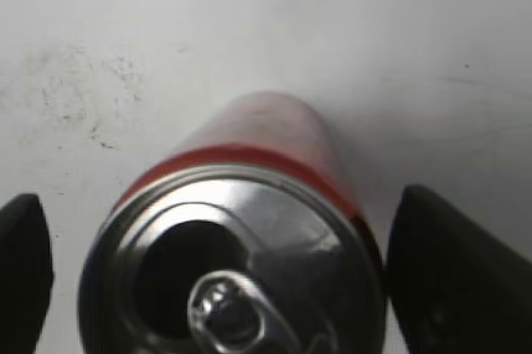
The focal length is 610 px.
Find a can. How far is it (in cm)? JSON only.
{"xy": [233, 306], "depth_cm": 11.1}
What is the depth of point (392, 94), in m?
0.243
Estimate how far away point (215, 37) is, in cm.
25.0
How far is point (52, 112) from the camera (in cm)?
26.1
